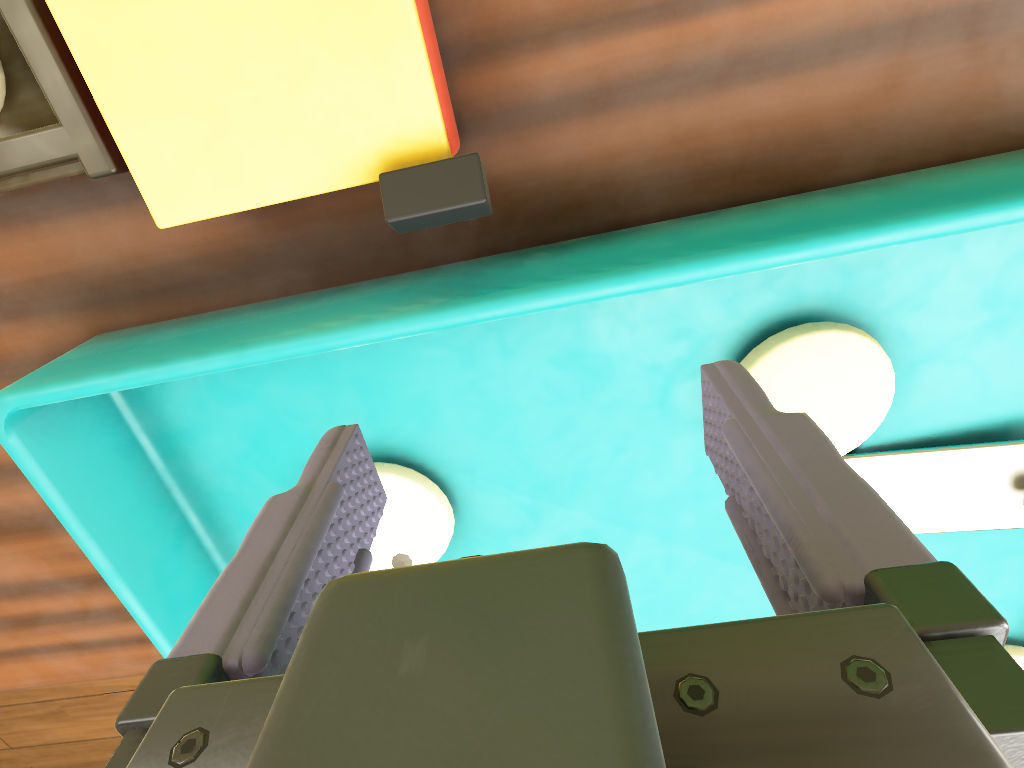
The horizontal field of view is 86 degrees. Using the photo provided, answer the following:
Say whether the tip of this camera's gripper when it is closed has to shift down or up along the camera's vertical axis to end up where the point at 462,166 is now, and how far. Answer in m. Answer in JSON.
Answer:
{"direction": "up", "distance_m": 0.117}

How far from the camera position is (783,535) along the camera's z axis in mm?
94

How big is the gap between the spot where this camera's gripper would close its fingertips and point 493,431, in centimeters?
23.9

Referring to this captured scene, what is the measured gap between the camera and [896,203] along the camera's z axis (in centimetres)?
27.0

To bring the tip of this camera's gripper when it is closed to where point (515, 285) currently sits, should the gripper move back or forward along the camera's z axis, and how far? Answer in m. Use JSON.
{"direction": "forward", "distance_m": 0.122}

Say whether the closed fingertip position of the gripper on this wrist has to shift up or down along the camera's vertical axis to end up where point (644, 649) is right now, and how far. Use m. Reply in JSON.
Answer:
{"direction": "down", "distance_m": 0.017}

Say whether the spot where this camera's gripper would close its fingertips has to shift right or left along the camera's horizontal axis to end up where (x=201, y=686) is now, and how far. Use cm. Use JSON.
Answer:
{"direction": "left", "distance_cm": 4.8}

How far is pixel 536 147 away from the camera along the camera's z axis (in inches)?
12.56

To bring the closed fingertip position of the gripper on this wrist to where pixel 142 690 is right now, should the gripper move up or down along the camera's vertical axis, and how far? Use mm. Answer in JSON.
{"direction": "down", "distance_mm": 33}

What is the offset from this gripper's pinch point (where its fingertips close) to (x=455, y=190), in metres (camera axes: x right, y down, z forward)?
(-0.032, -0.106, 0.101)

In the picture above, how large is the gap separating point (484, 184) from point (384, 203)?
0.160 ft

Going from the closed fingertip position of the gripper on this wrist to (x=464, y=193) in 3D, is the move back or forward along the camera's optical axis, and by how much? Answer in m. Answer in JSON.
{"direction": "forward", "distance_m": 0.101}

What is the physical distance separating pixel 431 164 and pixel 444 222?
0.091 ft

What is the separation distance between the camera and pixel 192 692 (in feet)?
0.244

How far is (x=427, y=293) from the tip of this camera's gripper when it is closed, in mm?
163

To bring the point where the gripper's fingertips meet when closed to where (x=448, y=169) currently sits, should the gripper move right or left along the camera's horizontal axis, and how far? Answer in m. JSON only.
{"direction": "left", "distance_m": 0.036}

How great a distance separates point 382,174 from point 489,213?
0.054m

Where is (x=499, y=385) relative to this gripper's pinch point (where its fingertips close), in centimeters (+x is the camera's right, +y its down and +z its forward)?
(-1.4, -1.4, 22.0)

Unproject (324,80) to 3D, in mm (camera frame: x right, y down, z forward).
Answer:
(-87, -140, 255)

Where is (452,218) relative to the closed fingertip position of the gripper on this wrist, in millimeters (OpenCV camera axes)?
(-35, -96, 113)
